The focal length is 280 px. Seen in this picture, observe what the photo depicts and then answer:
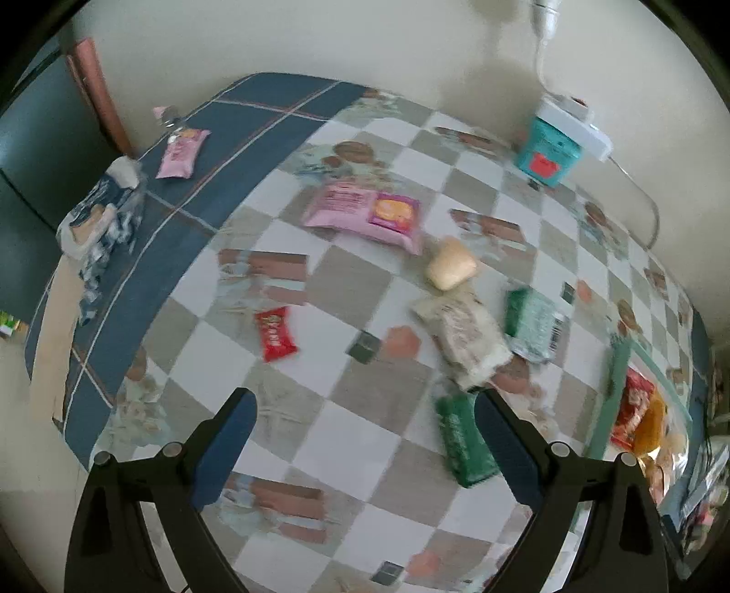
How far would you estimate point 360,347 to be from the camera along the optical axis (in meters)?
0.22

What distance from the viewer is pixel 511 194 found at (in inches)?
11.82

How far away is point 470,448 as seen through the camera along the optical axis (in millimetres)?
178

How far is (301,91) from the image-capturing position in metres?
0.35

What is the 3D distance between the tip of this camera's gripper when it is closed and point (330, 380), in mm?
88

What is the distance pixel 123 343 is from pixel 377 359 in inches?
9.92

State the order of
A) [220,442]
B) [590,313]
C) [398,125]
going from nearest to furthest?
[220,442] → [590,313] → [398,125]

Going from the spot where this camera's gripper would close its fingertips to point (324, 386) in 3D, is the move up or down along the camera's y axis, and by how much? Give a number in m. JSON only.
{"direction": "down", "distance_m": 0.021}

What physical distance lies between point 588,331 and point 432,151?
29.3 centimetres

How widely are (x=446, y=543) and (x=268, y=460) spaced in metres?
0.17

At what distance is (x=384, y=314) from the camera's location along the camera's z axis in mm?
234

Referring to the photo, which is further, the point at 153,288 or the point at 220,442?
the point at 153,288

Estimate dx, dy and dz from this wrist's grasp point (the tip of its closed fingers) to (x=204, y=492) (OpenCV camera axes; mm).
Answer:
(-45, 16, -73)

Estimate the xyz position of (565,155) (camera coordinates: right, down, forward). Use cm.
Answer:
(26.7, -20.9, 25.3)

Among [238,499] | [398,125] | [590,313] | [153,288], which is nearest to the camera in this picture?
[238,499]

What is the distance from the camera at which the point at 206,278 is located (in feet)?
0.76

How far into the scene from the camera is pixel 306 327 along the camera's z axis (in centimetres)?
22.5

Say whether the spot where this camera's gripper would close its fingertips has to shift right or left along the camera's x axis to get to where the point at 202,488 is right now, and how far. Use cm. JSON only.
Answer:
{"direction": "left", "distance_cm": 4.5}

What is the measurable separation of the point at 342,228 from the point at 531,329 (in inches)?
7.40

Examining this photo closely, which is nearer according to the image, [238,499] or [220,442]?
[220,442]

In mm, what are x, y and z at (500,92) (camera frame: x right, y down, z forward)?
(203, -330, 281)

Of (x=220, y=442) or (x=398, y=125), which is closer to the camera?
(x=220, y=442)

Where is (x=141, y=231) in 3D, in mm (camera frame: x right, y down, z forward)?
(-264, -98, 245)

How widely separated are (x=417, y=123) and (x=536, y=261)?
0.841ft

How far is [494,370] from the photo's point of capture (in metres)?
0.22

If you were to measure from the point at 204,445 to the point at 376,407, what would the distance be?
0.15 metres

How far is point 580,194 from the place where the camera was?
326 mm
